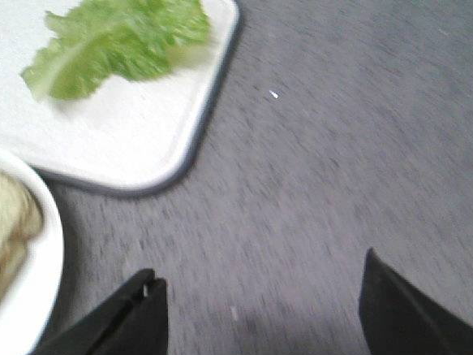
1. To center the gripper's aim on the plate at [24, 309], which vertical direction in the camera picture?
down
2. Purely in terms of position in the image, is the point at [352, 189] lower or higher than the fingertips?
higher
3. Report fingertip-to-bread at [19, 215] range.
approx. 7.4 in
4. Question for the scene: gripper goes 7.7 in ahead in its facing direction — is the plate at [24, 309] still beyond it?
no
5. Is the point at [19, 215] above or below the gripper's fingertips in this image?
above
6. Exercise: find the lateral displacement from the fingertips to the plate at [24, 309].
5.2 in left
